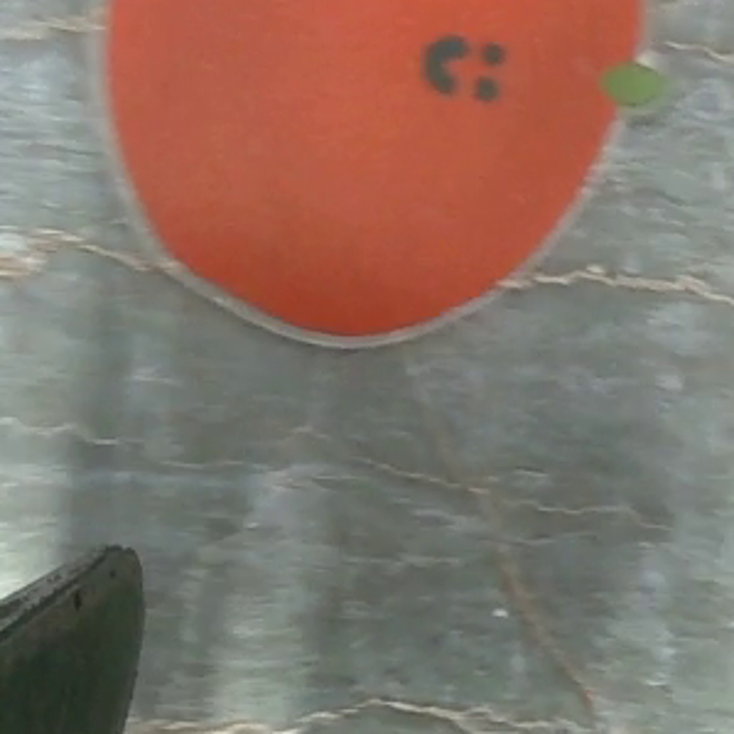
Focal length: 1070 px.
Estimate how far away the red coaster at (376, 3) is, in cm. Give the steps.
True span ≈ 7.3 cm
Edge pixels: (109, 94), (605, 94)
Span in the image = 605 - 109 = 496 px
Distance from the camera = focal length · true span / span in the image = 1070 · 7.3 / 496 = 15.7 cm
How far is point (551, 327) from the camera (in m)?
0.161
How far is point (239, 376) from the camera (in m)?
0.156
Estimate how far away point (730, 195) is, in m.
0.164
